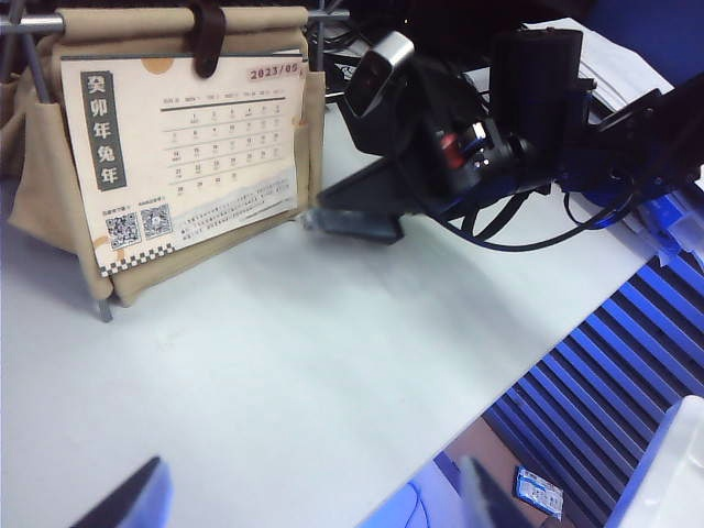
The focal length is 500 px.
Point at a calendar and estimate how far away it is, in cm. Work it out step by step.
Pixel: (184, 154)
Edge pixels: (183, 55), (187, 245)
Size in pixels = √((187 − 183)² + (245 − 55)²) = 190 px
True size ≈ 11.2 cm
Depth = focal length × true size / size in pixels = 500 × 11.2 / 190 = 29.5 cm
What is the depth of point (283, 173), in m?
0.37
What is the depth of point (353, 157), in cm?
52.6
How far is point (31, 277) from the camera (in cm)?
29.9
